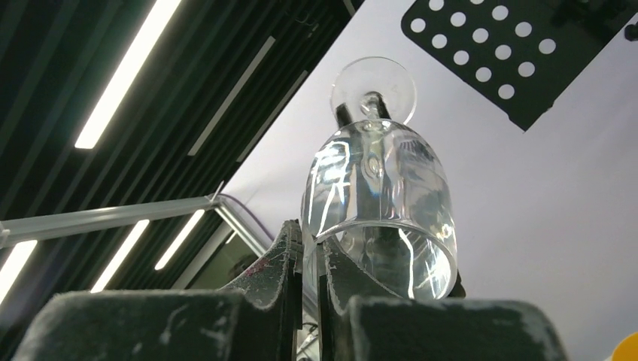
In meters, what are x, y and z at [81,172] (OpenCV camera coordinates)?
(-1.435, -0.061, 1.944)

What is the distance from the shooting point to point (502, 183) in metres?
0.752

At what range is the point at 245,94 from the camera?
2.668 meters

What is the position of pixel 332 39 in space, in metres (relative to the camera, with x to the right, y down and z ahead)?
(0.128, -1.339, 3.032)

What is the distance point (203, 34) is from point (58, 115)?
892mm

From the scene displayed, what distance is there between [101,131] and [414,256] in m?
2.191

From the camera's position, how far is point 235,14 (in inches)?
79.84

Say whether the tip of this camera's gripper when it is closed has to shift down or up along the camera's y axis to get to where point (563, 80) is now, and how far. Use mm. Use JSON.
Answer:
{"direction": "up", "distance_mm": 171}

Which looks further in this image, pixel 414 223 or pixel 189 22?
pixel 189 22

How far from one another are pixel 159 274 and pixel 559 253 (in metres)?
4.026

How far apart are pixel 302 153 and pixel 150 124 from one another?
1.634 meters

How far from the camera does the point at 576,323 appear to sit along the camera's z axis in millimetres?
715

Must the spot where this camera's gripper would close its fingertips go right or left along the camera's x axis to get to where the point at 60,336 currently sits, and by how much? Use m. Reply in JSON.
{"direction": "left", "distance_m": 0.021}

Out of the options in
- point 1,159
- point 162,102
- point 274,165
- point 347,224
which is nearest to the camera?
point 347,224

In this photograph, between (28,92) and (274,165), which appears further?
(28,92)

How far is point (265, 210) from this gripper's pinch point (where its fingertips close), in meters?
0.830

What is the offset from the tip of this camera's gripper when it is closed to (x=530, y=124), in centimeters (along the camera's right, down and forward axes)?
(32.0, -10.8, 33.4)

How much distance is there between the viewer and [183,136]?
2.460 meters

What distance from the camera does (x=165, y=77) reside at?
1.951 m

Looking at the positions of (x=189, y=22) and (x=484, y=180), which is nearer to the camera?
(x=484, y=180)

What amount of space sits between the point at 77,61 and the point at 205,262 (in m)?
3.227

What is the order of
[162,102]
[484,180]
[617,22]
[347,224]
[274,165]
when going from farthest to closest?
1. [162,102]
2. [274,165]
3. [484,180]
4. [617,22]
5. [347,224]

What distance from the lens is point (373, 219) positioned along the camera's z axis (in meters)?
0.122

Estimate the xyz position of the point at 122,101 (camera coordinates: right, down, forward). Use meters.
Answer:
(-1.132, -0.464, 1.853)

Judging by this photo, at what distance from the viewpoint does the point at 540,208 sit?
2.389ft

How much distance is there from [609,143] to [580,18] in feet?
1.146

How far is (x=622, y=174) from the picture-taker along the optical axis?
675 millimetres
